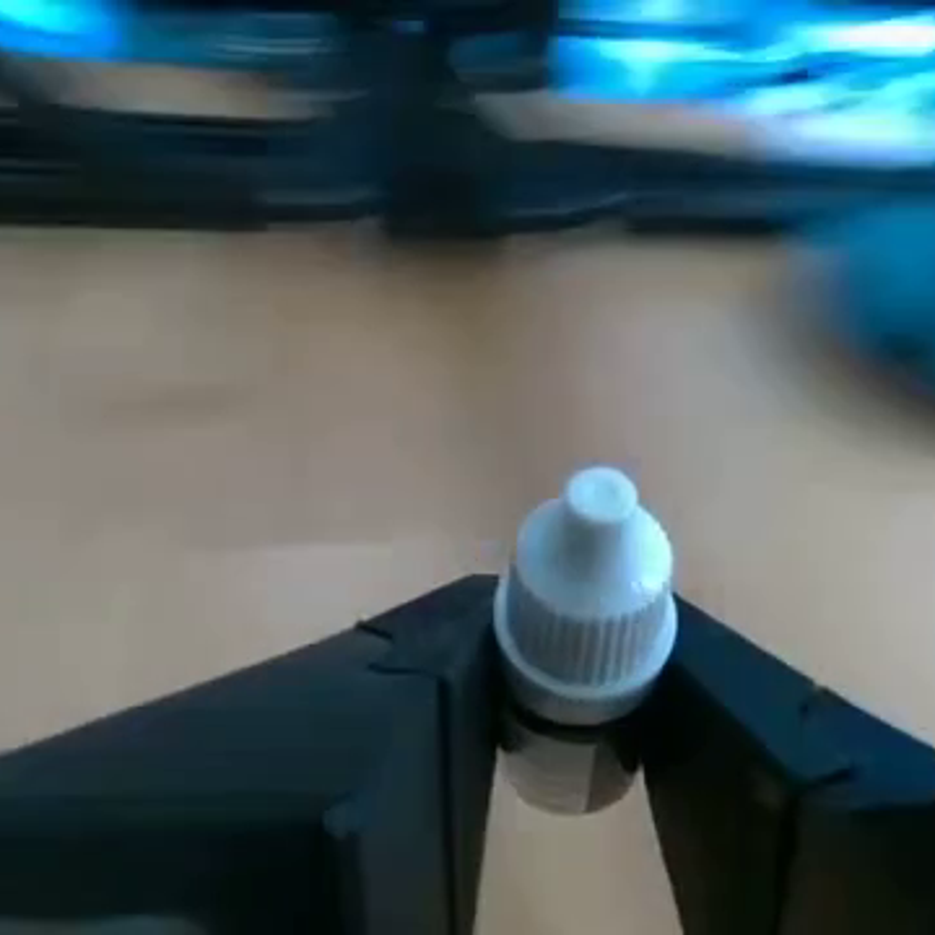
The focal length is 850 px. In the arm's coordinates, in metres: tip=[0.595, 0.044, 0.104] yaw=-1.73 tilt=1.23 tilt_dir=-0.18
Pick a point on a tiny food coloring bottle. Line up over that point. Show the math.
Tiny food coloring bottle: pixel (585, 596)
Where the gripper would land: (512, 916)
Gap right in the image ≈ -0.004 m
Gap up in the image ≈ -0.020 m (measured in the arm's xy plane; from this camera angle, the point appears above the landing spot)
Image right, in the arm's axes = (cos(yaw), sin(yaw)) = (cos(-1.73), sin(-1.73)) = (-0.159, -0.987)
Image up, in the arm's axes = (-sin(yaw), cos(yaw)) = (0.987, -0.159)
Move = gap right × image right + gap up × image up = -0.004 × (-0.159, -0.987) + (-0.020) × (0.987, -0.159) = (-0.019, 0.007) m
Target = tip + move = (0.595, 0.044) + (-0.019, 0.007) = (0.576, 0.051) m
Length of the move = √((-0.019)² + 0.007²) = 0.02025 m
Lined up already (within 0.02 m)? 0.02025 ≥ 0.02, so no
